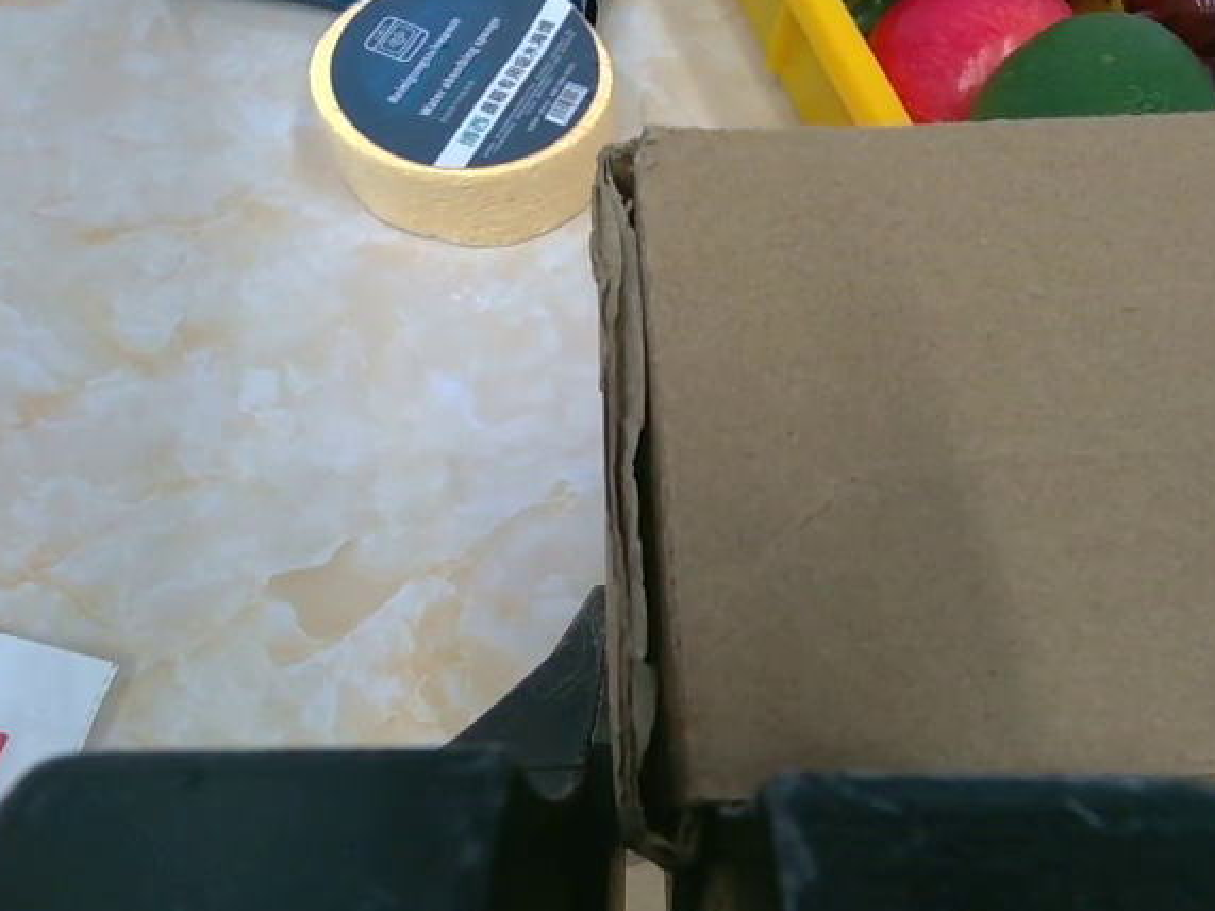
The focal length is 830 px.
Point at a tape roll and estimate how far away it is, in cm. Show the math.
Position in the image: (462, 101)
Edge pixels: (322, 118), (609, 118)
Span in the image = 609 − 322 = 287 px
True span ≈ 9.9 cm
Depth = focal length × true span / span in the image = 830 × 9.9 / 287 = 28.6 cm
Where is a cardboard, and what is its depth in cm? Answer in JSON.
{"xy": [958, 388], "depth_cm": 7.8}
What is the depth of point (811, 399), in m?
0.077
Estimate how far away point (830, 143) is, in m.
0.087
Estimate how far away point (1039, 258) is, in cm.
8.3
